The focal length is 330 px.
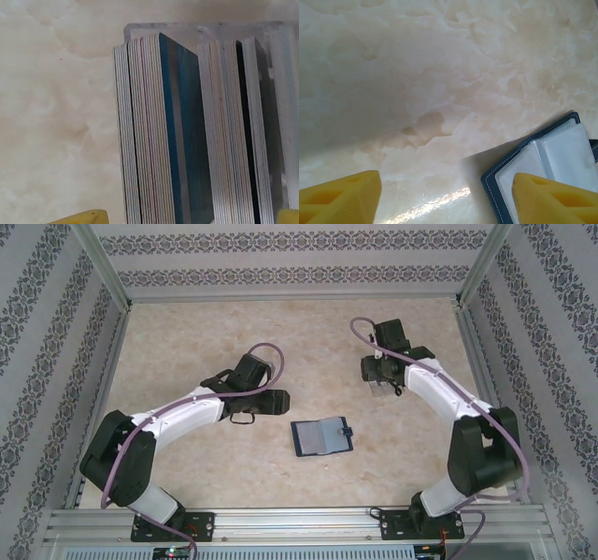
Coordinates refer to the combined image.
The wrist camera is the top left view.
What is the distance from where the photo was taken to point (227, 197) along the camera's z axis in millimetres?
134

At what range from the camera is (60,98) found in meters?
0.21

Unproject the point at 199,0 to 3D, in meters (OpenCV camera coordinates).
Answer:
(0.033, -0.072, 0.209)

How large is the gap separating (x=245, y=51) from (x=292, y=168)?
0.182 ft

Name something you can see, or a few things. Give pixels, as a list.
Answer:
- clear rack (224, 29)

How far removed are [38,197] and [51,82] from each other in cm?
7.0

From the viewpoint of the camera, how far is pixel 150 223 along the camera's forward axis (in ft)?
0.40

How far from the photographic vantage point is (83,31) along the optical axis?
0.698 ft

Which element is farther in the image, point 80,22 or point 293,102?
point 80,22

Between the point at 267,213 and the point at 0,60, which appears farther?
the point at 0,60

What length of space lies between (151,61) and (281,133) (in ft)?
0.22

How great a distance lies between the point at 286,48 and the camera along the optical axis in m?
0.14

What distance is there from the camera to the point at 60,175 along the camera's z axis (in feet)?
0.68

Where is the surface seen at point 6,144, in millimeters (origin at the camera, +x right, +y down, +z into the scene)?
(-85, 20, 212)

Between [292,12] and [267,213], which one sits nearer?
[267,213]

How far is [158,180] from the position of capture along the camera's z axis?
0.401 ft

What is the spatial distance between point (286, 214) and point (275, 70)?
0.258 feet

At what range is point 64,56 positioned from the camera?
0.698 feet
